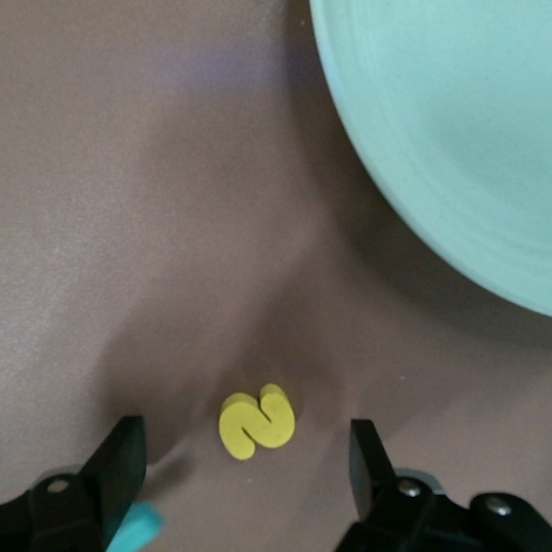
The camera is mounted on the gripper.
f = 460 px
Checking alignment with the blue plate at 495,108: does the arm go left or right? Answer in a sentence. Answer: In the photo, the blue plate at 495,108 is found to the right of the gripper.
